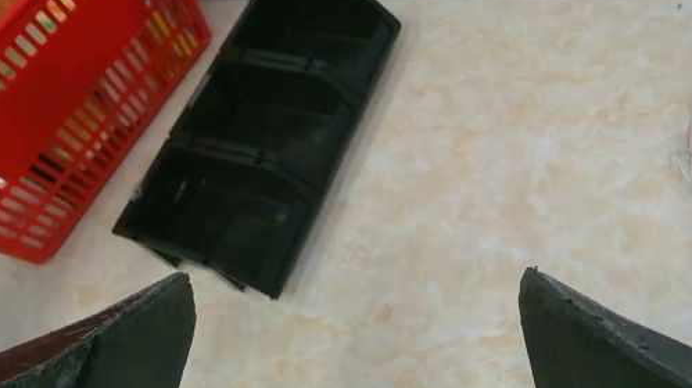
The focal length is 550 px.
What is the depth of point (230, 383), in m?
0.531
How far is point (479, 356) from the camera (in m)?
0.489
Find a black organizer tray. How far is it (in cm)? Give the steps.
Pixel: (230, 193)
Edges: (196, 91), (339, 162)
Span in pixels = sqrt((339 - 196)^2 + (162 - 91)^2) = 160 px
Physical span: about 18.4 cm
Depth = focal length * physical span / span in pixels = 550 * 18.4 / 160 = 63.2 cm
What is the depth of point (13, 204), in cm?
58.3
